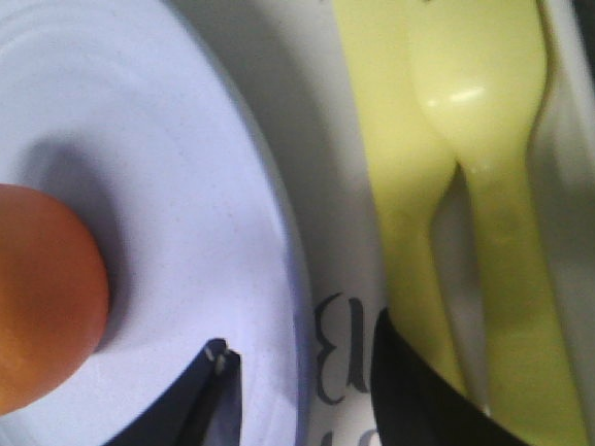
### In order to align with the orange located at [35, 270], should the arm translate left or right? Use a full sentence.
Relative to my fingers, the orange located at [35, 270] is on my left.

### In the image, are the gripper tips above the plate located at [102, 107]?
No.

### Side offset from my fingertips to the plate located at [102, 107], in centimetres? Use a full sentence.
Taken left-right from the claw, the plate located at [102, 107] is located 6.4 centimetres to the left.

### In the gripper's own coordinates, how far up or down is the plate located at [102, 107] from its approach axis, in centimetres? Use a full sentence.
The gripper's vertical error to the plate located at [102, 107], expressed in its own frame, is 5.2 centimetres up.

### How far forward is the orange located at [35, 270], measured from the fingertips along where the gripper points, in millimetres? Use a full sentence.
In the pointing direction, the distance still to close between the jaws and the orange located at [35, 270] is 24 millimetres.

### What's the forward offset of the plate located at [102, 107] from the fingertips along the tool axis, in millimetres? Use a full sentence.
The forward offset of the plate located at [102, 107] from the gripper's fingertips along the gripper's axis is 68 millimetres.

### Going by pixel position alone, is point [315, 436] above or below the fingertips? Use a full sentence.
Point [315, 436] appears below the fingertips in the image.

